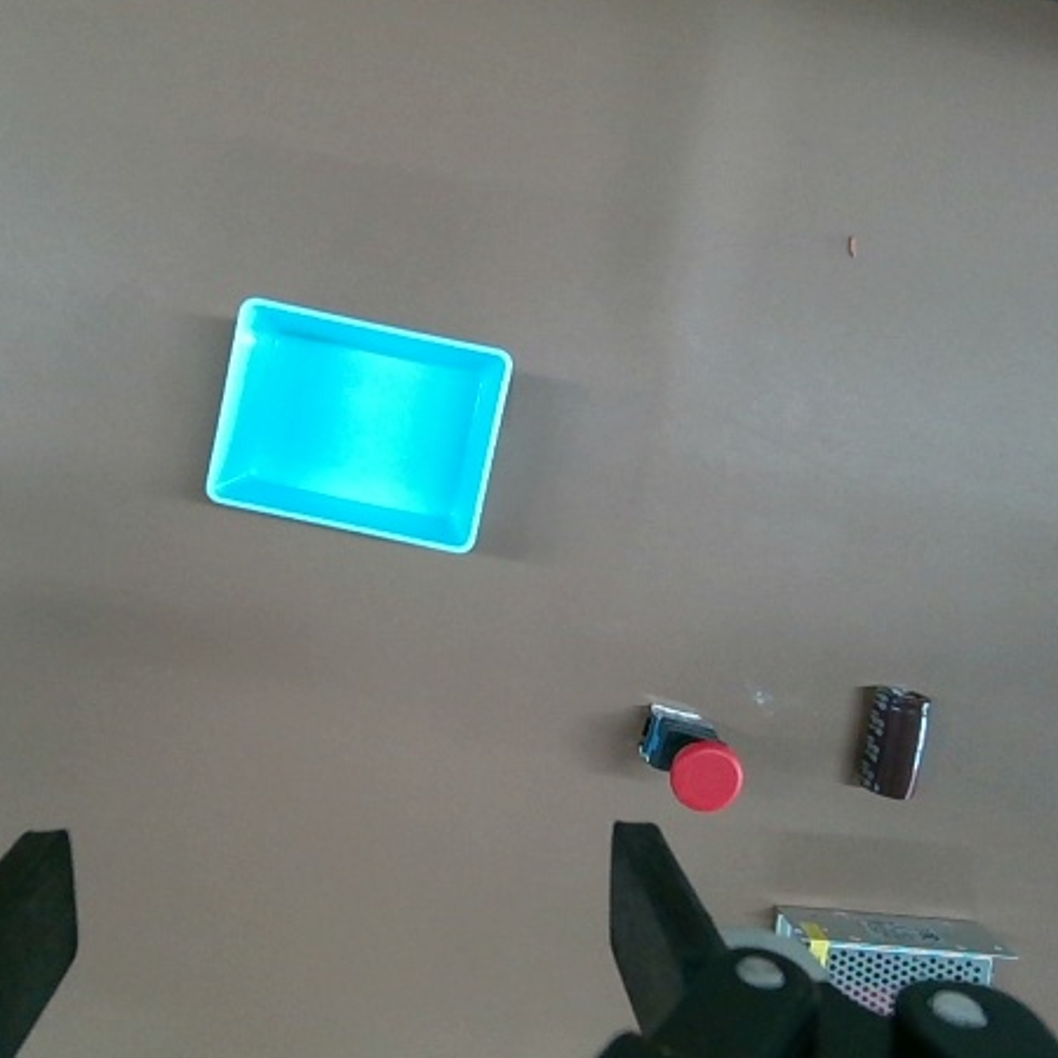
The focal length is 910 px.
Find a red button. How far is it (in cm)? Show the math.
Location: (708, 769)
Opposite edges: (671, 775), (741, 775)
Apparent size = 741 - 671 = 70 px
Actual size ≈ 3.8 cm
Depth = focal length · actual size / apparent size = 910 · 3.8 / 70 = 49.4 cm
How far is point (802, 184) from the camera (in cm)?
53.0
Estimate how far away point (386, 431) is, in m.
0.544
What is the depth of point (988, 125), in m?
0.526
